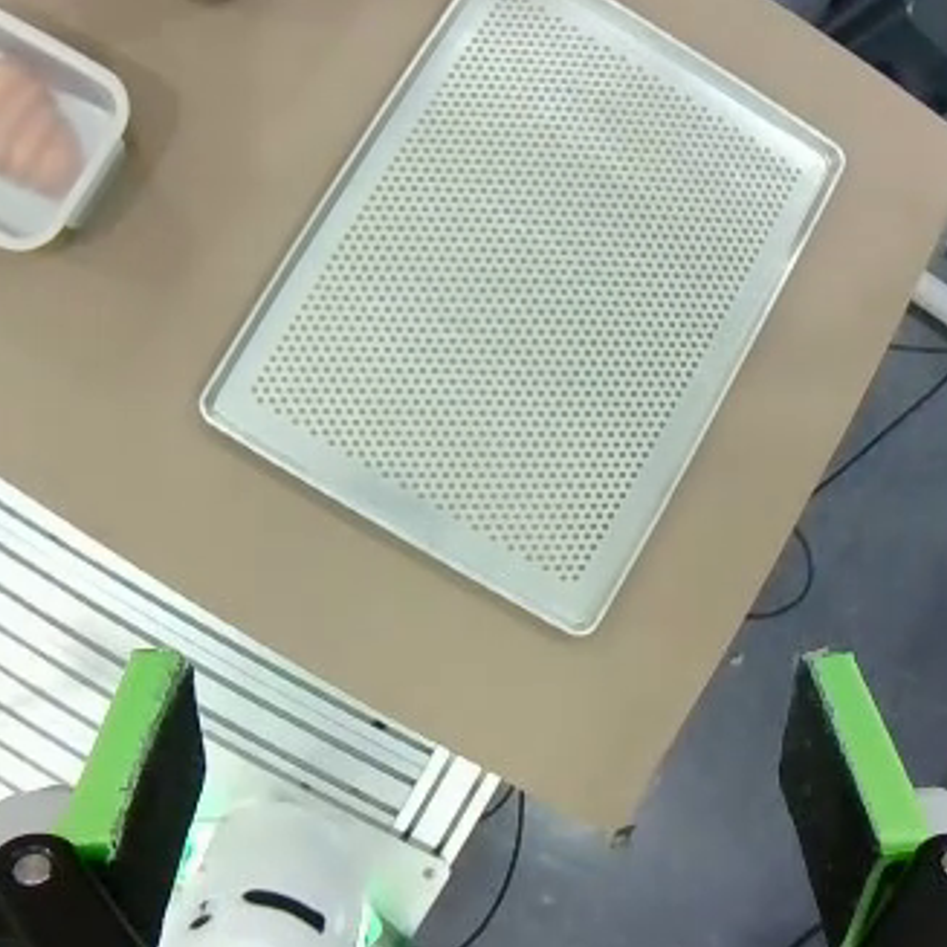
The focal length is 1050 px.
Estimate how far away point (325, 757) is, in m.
0.81
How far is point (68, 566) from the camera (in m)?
0.79
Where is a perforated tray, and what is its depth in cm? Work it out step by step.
Position in the image: (502, 331)
Opposite edges: (388, 528), (678, 44)
Apparent size = sqrt((678 - 388)^2 + (528 - 44)^2) = 564 px
True size ≈ 40.7 cm
Distance = focal length * true size / apparent size = 1050 * 40.7 / 564 = 75.8 cm
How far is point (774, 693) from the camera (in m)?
1.64
